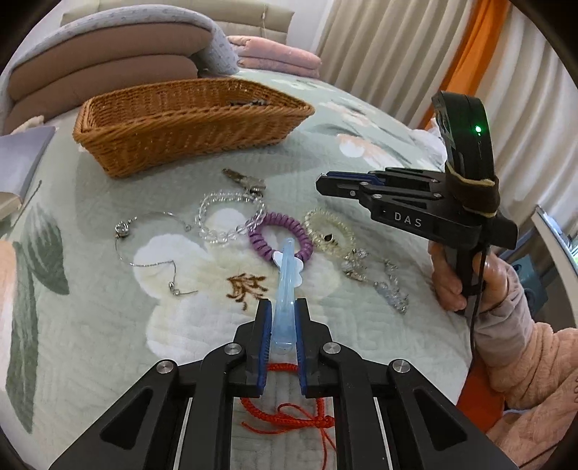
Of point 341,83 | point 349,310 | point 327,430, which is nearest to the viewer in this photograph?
point 327,430

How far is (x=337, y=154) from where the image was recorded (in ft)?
1.062

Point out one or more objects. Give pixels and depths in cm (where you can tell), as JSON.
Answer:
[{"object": "pale blue hair clip", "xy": [285, 286], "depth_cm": 13.6}, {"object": "star clip", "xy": [249, 181], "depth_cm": 20.7}, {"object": "clear coil tie", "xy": [329, 228]}, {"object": "clear bead bracelet", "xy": [228, 217]}, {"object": "purple coil hair tie", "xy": [282, 235]}, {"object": "silver wire bangle", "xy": [145, 239]}]

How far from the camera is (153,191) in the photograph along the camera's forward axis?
6.86 inches

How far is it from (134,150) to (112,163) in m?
0.025

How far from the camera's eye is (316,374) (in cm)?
7.0

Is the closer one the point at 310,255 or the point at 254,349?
the point at 254,349

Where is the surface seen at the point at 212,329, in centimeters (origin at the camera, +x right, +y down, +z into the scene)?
(-4.2, 4.8, 11.9)

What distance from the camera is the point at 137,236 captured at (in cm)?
14.2

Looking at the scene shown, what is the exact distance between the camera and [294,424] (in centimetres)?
9.3

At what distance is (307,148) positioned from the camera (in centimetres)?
31.1

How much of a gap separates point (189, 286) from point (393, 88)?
2029mm

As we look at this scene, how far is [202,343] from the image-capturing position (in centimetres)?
11.2

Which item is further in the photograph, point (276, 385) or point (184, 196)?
point (184, 196)

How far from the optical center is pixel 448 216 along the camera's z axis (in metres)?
0.113

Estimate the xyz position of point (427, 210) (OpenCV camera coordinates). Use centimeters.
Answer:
(9.0, -2.3, 11.9)

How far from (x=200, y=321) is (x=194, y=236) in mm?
66

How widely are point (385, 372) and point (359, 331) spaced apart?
0.079 meters
